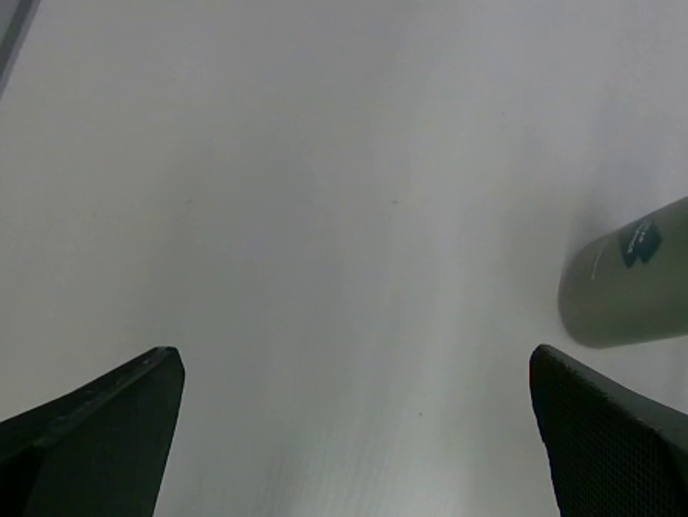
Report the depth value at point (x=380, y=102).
Depth: 437 mm.

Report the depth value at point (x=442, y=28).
Depth: 460 mm.

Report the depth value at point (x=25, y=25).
Depth: 412 mm.

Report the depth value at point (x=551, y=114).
Depth: 457 mm.

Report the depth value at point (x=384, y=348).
Depth: 394 mm.

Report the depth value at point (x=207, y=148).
Depth: 408 mm.

